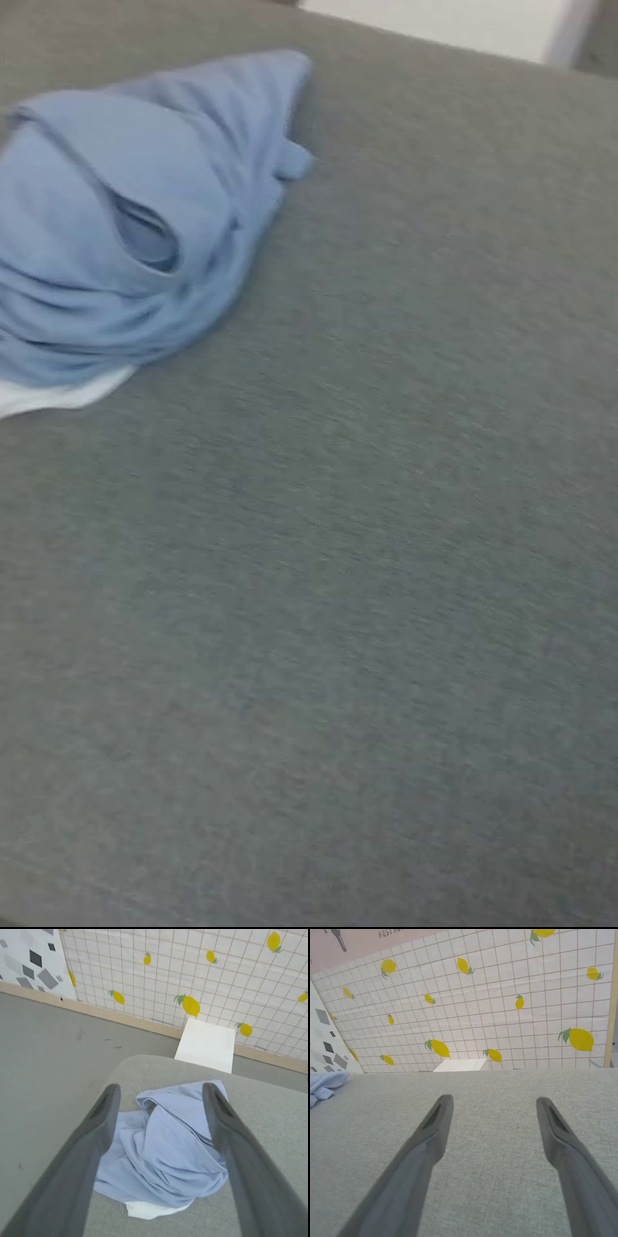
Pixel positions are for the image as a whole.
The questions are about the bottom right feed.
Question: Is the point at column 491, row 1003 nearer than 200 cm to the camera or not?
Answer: Yes.

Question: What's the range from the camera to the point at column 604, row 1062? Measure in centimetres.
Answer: About 69.4 cm.

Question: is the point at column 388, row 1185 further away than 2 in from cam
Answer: Yes.

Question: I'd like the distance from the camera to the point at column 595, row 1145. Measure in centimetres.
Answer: About 16.8 cm.

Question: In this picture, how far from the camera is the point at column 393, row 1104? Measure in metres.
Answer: About 0.312 m.

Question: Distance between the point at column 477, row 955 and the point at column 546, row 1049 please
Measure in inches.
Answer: About 16.0 in.

